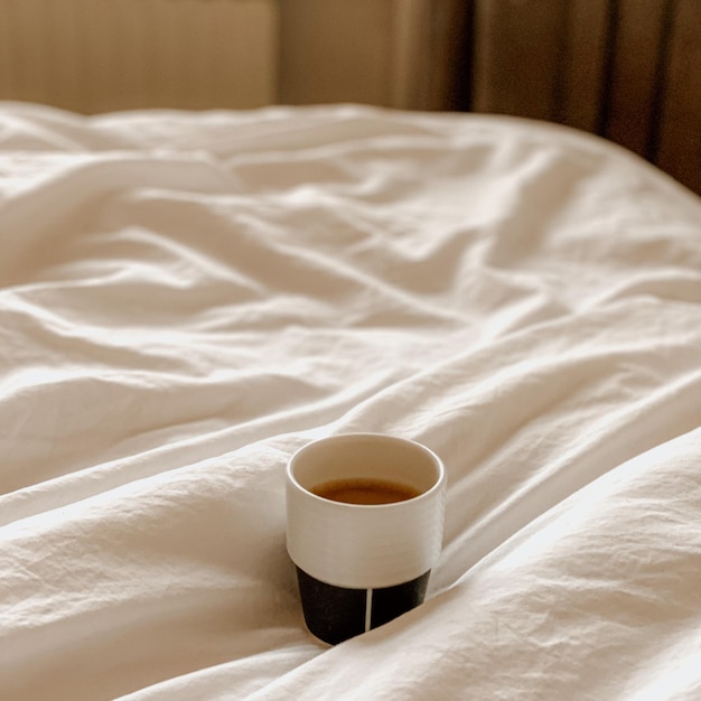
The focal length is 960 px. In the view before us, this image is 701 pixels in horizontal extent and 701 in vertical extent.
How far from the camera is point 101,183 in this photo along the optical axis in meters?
0.99

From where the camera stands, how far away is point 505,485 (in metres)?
0.60

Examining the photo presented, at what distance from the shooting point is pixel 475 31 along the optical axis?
1.90m

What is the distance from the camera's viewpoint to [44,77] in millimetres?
2197

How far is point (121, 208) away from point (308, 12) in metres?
1.63

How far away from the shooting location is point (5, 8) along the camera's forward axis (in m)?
2.10

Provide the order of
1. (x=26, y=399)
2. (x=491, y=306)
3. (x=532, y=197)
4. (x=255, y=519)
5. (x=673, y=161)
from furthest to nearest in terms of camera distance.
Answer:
(x=673, y=161) > (x=532, y=197) > (x=491, y=306) > (x=26, y=399) > (x=255, y=519)

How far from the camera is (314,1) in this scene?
2.43 m

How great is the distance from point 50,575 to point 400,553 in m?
0.17

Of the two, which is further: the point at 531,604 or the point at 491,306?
the point at 491,306

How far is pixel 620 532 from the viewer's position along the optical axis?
19.5 inches

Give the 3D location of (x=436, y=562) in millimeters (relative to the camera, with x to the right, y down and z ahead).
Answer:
(44, 110, 497)

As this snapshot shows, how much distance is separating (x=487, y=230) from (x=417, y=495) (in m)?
0.56

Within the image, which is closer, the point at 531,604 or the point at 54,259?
the point at 531,604

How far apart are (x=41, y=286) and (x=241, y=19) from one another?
5.31 ft

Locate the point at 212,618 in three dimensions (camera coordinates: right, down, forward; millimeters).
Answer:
(-71, 137, 493)

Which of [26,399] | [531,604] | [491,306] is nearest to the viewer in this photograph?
[531,604]

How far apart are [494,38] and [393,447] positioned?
147 cm

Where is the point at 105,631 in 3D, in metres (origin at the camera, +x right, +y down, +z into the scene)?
(-0.12, 0.13, 0.46)

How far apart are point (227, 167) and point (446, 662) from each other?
815 mm

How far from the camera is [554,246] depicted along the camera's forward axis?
3.37 ft

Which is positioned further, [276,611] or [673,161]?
[673,161]

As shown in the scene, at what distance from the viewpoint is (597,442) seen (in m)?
0.62
